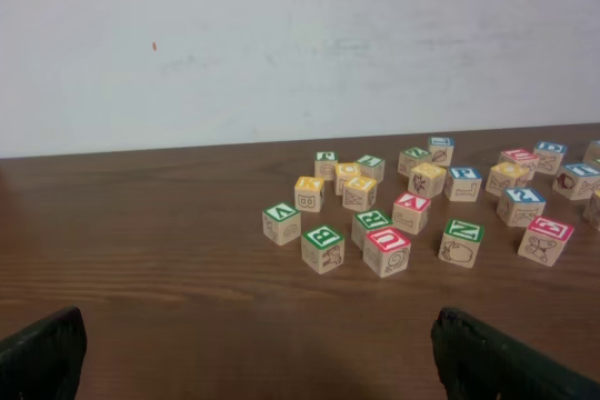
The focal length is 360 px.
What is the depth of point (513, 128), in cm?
58.2
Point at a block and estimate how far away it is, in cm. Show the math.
Location: (548, 233)
Endpoints: (537, 261), (553, 220)
Size in pixels = sqrt((553 - 537)**2 + (261 - 220)**2) = 44 px
Physical size ~ 3.9 cm
Depth = focal length * physical size / size in pixels = 360 * 3.9 / 44 = 31.9 cm
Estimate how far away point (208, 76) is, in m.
0.569
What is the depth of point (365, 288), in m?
0.319
